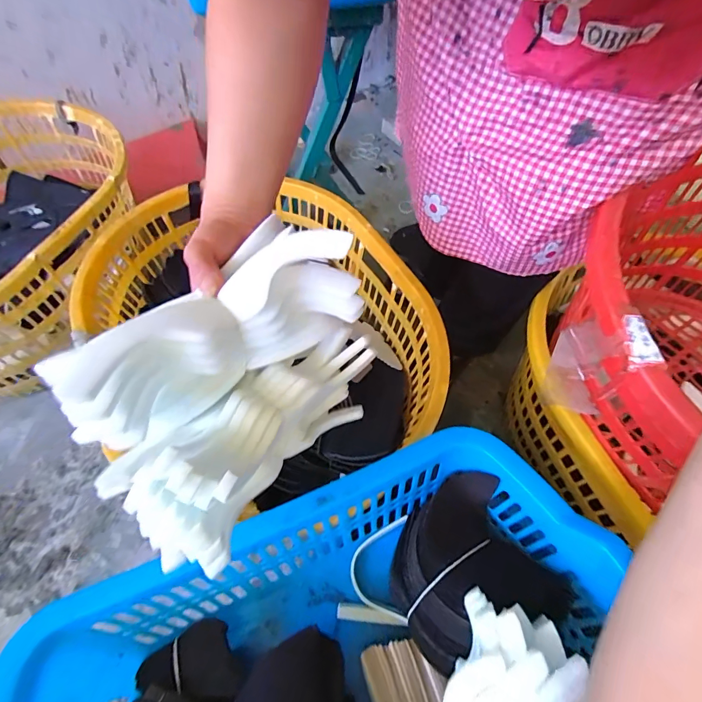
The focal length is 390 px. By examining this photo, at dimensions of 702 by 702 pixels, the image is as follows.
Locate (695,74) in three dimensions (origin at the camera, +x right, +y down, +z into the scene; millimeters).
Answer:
(275, -220, 309)

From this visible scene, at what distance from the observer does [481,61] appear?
382 mm

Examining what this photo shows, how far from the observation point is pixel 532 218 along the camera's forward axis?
417mm

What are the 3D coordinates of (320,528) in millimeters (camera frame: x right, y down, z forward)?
(-32, 189, 413)

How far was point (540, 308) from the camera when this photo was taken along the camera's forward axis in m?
0.56

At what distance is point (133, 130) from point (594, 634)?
145.3 cm

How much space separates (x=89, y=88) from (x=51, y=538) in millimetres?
1088

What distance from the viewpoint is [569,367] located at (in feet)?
1.43

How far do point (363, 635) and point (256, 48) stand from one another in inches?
23.86

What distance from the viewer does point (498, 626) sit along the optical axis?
0.32 metres

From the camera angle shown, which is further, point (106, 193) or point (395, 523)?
point (106, 193)

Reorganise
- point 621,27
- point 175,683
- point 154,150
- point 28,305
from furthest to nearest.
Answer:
point 154,150 > point 28,305 > point 175,683 > point 621,27

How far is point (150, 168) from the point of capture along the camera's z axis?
1.06 m

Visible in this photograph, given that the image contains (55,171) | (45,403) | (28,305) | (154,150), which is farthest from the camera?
(154,150)

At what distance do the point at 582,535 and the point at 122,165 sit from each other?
91.8cm

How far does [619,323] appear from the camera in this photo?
1.066 ft

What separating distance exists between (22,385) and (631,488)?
39.86 inches

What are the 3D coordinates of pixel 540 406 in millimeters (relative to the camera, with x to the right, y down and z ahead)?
(287, 85, 589)

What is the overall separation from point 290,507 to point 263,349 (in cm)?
16.4

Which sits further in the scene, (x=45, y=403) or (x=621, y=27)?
(x=45, y=403)

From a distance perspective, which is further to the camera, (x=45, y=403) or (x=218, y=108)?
(x=45, y=403)

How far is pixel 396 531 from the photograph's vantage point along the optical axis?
1.676 feet

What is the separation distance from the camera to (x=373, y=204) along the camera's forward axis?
1123 millimetres
